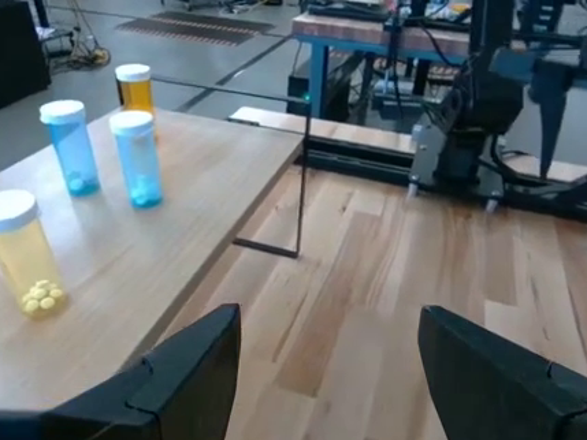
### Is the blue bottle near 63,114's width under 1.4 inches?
Yes.

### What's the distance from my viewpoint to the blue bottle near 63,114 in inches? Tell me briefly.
Approximately 11.2 inches.

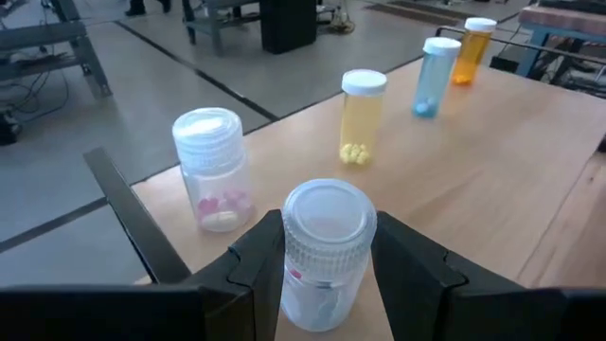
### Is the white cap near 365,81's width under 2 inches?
Yes.

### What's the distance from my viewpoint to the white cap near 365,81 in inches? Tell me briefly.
Approximately 7.1 inches.

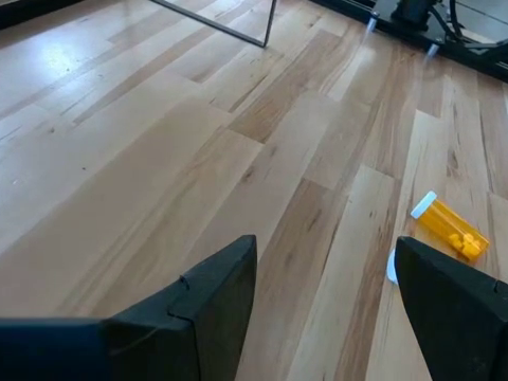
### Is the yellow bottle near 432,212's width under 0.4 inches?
No.

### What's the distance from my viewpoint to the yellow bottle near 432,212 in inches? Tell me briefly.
Approximately 11.1 inches.

